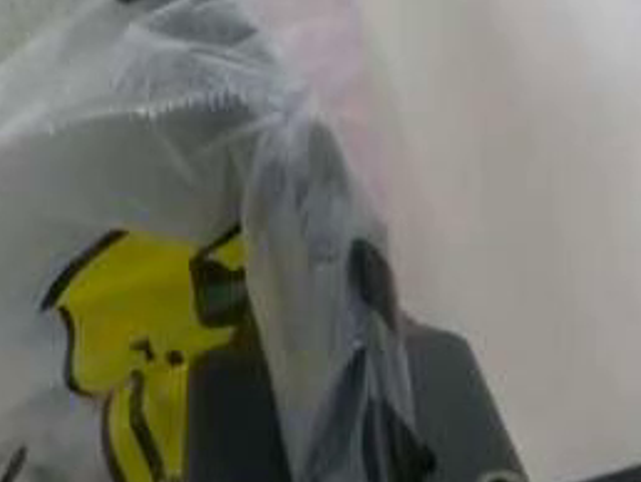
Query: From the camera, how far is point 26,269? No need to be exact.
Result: 13 centimeters.
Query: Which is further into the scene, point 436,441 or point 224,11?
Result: Point 224,11.
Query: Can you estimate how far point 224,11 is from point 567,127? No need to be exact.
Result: 36 centimeters.
